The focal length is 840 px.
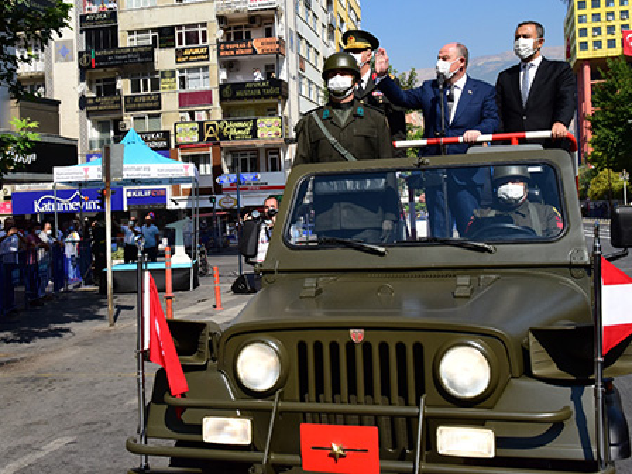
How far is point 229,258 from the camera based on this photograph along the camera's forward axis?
33972mm

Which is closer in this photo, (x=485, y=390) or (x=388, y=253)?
(x=485, y=390)

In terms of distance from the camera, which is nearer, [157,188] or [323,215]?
[323,215]

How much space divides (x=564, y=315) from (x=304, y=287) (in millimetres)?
1256

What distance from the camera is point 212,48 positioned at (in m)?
56.2

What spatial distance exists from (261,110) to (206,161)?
16.7ft

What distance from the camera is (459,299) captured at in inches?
147

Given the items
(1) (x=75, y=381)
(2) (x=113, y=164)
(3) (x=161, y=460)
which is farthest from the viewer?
(2) (x=113, y=164)

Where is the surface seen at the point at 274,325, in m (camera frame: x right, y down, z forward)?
(-0.17, 0.36, 3.47)

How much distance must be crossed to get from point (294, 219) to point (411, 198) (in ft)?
2.25

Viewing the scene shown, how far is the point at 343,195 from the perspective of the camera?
485 centimetres

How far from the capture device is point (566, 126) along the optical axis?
6.11 m

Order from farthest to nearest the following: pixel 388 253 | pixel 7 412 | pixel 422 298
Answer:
1. pixel 7 412
2. pixel 388 253
3. pixel 422 298

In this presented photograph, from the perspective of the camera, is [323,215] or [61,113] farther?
[61,113]

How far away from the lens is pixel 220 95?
56.0m

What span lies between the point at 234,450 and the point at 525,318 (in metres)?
1.32

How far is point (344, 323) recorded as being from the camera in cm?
336

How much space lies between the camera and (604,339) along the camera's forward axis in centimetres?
338

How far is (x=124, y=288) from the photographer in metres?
19.5

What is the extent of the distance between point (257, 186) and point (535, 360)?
53.1 m

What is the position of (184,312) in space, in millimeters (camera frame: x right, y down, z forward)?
(-2358, 1349, 15004)

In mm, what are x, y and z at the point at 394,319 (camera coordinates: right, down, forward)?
(309, 326, 3321)

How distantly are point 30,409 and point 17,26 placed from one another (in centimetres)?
548
